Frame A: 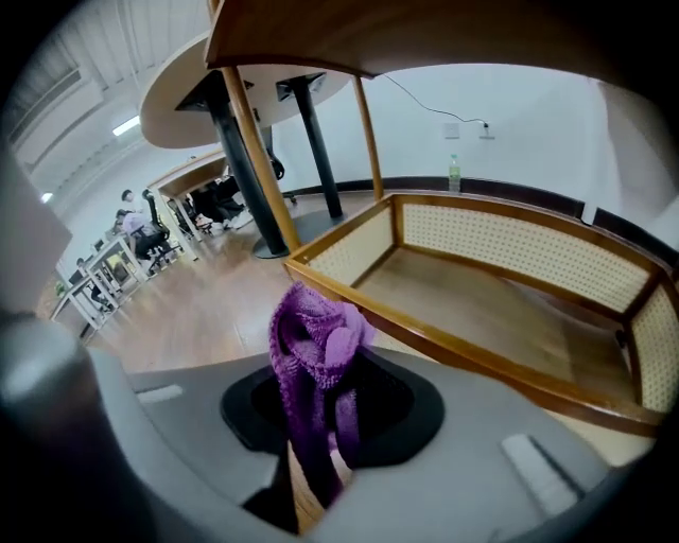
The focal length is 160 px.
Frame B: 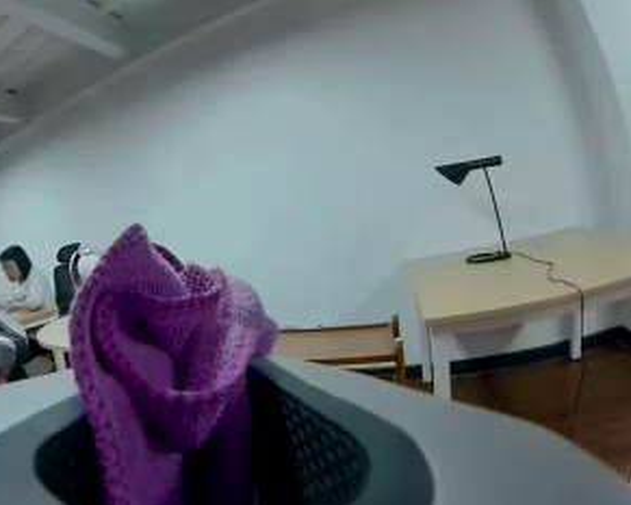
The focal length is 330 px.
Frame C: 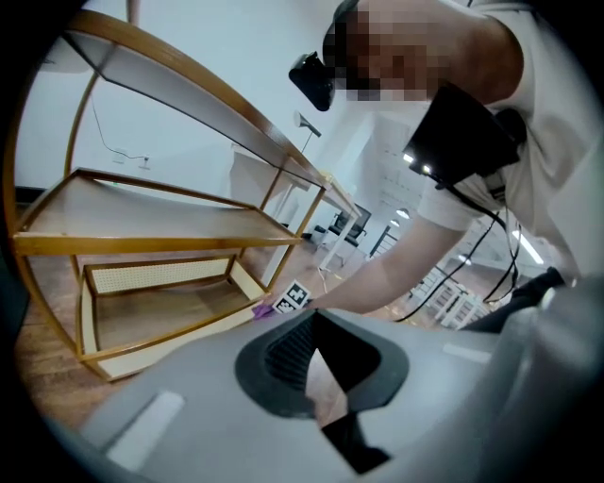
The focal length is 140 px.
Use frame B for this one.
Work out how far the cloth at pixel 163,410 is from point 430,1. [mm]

2167 millimeters.

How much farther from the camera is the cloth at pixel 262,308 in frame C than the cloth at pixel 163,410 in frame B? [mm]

324 millimeters.

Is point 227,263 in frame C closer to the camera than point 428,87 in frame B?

Yep.

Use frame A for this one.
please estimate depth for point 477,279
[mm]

251 millimeters.

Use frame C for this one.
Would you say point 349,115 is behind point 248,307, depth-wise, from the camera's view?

Yep.

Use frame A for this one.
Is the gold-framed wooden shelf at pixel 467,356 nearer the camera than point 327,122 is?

Yep.

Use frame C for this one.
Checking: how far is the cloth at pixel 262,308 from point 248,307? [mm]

103 millimeters.

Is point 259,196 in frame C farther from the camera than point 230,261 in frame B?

Nope.

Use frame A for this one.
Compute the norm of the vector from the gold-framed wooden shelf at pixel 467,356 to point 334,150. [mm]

1616 millimeters.

